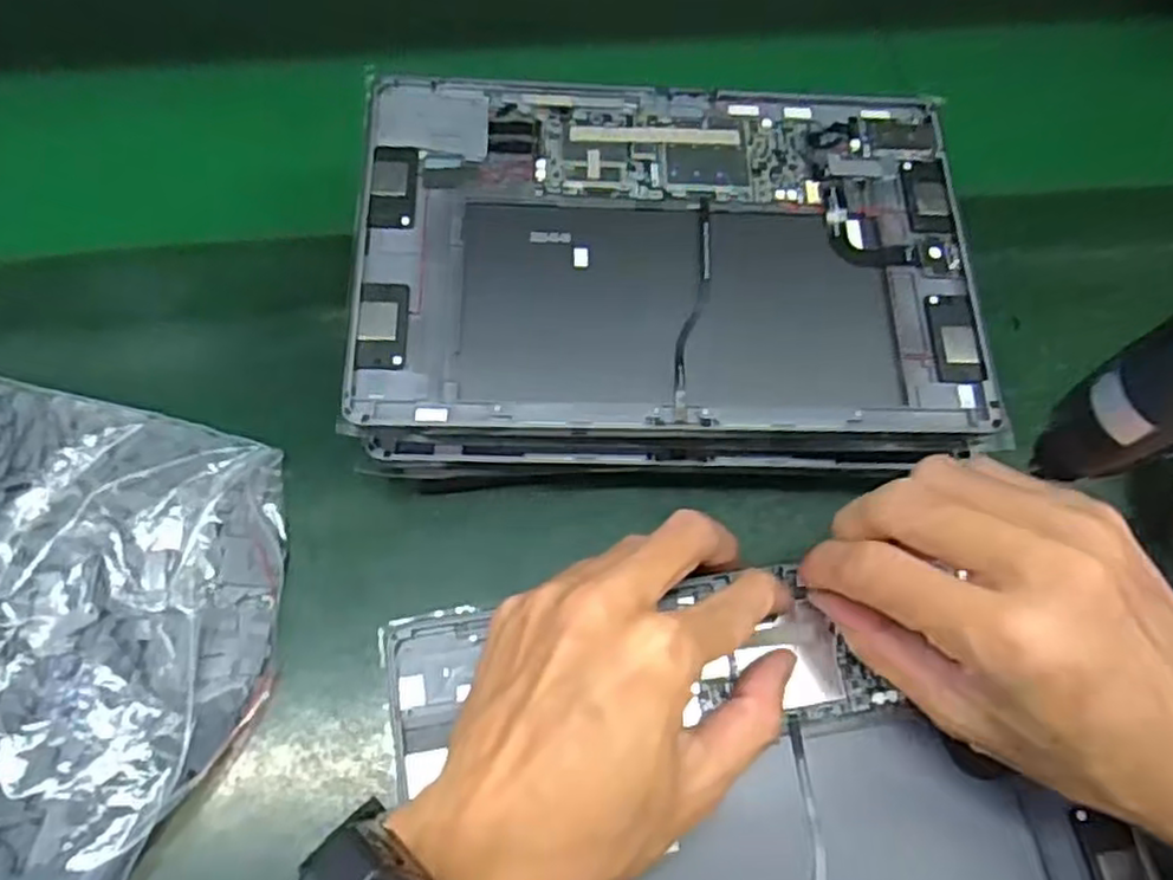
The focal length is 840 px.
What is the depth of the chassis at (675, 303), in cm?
37.1
